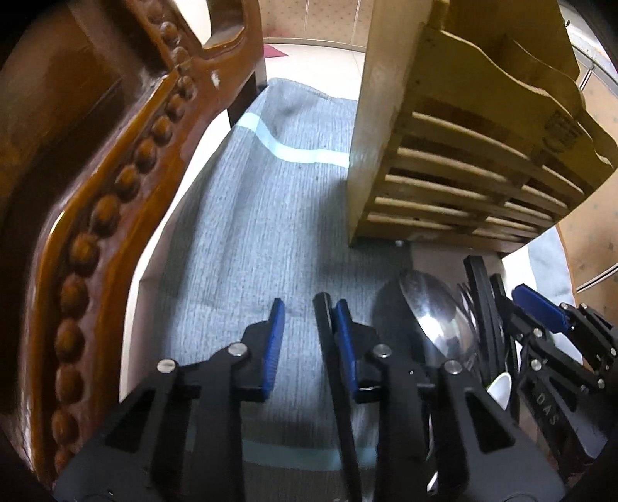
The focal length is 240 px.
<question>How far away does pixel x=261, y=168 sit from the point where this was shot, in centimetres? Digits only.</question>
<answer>16.1</answer>
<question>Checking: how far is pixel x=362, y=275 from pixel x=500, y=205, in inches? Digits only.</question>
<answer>3.5</answer>
